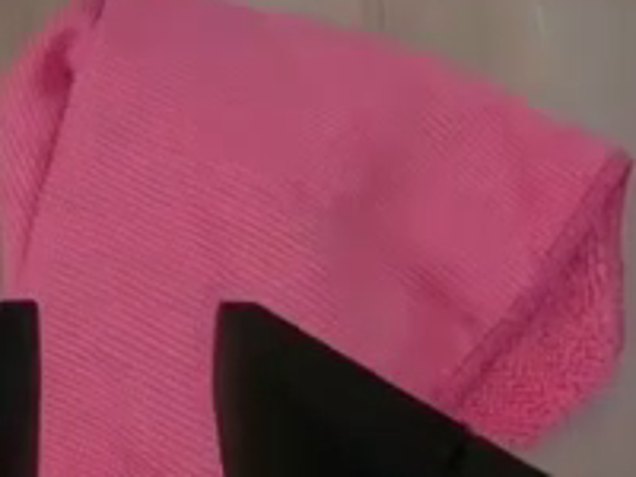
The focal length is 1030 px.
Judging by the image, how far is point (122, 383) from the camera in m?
0.233

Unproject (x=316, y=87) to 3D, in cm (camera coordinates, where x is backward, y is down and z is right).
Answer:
(-27.6, -3.9, -0.1)

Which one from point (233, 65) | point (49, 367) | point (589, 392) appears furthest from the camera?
point (589, 392)

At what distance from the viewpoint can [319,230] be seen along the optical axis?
25.6cm

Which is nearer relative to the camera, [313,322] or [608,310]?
[313,322]

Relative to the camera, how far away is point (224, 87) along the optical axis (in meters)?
0.259

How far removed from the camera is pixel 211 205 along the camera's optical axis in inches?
9.69

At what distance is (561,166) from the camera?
293mm

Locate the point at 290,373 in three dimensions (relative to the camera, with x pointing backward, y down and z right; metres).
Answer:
(-0.089, 0.011, -0.003)

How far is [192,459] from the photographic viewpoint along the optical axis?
9.09 inches

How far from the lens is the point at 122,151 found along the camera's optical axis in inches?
9.62

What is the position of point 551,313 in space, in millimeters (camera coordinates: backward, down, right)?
(-290, 19, 57)

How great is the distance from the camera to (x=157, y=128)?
24.8 cm

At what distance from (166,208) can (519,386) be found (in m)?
0.103

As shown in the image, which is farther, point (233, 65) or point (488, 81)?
point (488, 81)

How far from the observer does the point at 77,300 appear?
0.773 feet

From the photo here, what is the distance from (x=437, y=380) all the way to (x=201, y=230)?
0.074 meters

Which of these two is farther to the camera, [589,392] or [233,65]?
[589,392]

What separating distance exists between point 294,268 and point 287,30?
0.072 m

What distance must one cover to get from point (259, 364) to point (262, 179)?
16.4 centimetres

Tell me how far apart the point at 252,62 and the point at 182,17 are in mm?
21

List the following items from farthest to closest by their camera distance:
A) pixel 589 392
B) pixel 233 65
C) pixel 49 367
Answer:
1. pixel 589 392
2. pixel 233 65
3. pixel 49 367
